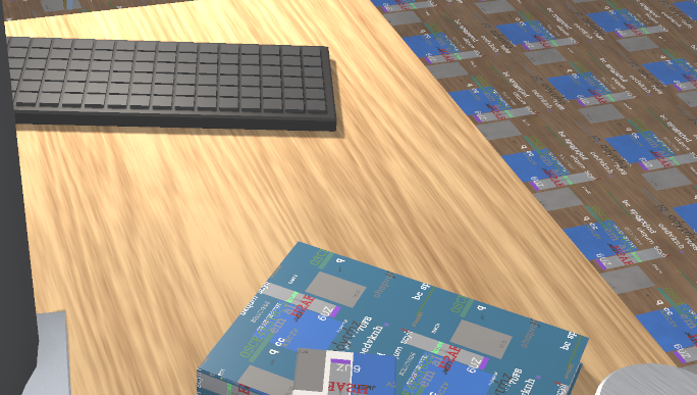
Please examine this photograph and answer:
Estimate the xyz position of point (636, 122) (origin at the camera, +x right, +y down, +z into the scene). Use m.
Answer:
(0.532, -0.138, 2.304)

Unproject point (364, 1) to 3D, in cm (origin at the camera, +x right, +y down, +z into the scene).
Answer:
(1.6, -20.3, 129.2)

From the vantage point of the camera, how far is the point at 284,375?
805 millimetres

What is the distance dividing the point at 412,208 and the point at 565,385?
0.238 m

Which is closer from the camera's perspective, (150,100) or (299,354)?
(299,354)

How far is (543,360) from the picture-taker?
32.84 inches

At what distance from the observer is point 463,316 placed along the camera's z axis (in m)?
0.864

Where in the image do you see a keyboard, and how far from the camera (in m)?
[171, 84], 1.101 m

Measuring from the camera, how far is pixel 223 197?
0.998 metres

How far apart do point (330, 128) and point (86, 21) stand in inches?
11.59

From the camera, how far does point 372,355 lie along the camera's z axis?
1.857 ft

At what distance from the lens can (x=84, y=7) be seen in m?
2.506

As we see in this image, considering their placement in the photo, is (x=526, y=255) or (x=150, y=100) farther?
(x=150, y=100)

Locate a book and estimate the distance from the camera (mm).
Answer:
[405,319], 857 mm

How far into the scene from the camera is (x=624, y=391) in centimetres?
65.5

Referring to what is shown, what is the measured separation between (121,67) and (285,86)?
0.485ft

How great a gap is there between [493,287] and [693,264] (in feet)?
3.694

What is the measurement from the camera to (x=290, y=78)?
1.123m

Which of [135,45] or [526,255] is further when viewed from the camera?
[135,45]
